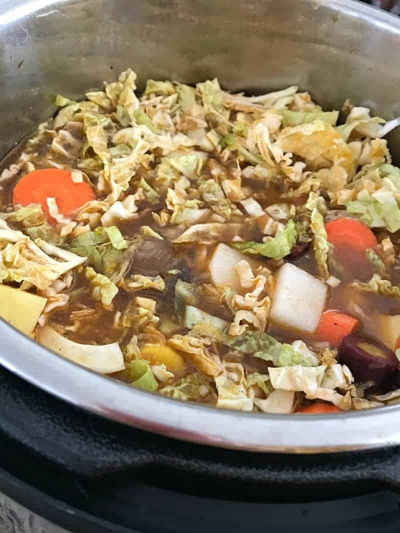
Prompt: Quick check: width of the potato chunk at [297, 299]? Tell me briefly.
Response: Somewhere near 2.3 cm.

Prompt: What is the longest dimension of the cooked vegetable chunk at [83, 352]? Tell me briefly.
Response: Around 3.5 cm long.

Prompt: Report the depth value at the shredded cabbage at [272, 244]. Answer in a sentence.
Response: The shredded cabbage at [272, 244] sits about 42.2 cm away.

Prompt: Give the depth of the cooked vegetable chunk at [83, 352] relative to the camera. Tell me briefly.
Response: Roughly 36.3 cm from the viewpoint.

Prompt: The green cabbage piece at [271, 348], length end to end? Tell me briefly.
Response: Somewhere around 3.9 cm.

